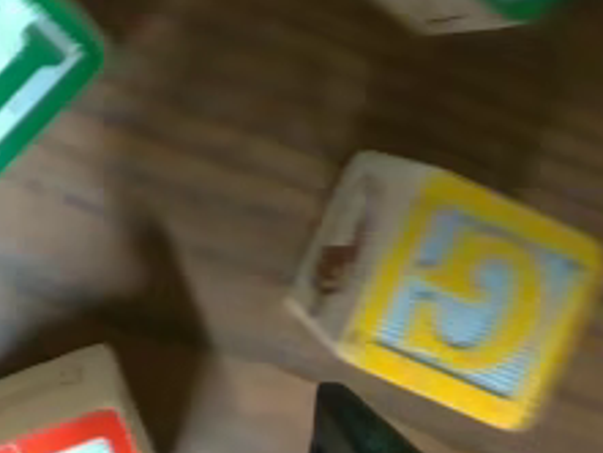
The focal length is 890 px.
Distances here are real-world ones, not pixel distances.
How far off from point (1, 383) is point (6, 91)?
57mm

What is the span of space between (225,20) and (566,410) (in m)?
0.09

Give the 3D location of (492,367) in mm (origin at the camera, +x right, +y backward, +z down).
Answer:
(26, -138, 20)

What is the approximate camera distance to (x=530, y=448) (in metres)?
0.18

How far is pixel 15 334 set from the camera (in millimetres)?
149

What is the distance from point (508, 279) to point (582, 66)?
51 mm

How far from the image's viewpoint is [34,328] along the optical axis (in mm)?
150

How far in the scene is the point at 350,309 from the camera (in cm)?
13.3

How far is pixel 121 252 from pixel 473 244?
0.06 meters

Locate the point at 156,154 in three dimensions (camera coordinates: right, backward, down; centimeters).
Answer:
(-2.5, -15.0, -1.2)

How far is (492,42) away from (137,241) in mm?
70

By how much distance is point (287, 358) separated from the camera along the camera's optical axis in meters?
0.16

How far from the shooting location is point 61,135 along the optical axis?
0.477 feet

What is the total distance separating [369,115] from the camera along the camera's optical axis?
15.9 cm

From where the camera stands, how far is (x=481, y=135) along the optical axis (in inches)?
6.49

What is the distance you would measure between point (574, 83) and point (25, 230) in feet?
0.33

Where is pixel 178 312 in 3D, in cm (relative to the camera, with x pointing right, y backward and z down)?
(-2.2, -15.6, 1.5)

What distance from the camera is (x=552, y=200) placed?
170 mm
